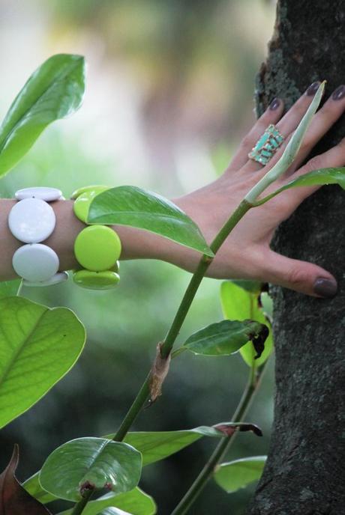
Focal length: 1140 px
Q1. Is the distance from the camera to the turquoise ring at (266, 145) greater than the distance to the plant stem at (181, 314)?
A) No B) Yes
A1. B

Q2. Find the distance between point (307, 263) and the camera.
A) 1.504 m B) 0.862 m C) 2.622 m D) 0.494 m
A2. B

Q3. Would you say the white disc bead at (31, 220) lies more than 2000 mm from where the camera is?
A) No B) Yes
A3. A

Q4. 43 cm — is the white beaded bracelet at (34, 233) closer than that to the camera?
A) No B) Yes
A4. A

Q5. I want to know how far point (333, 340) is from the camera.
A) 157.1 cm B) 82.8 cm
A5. B

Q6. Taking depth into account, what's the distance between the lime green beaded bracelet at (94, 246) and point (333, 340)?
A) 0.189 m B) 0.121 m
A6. A

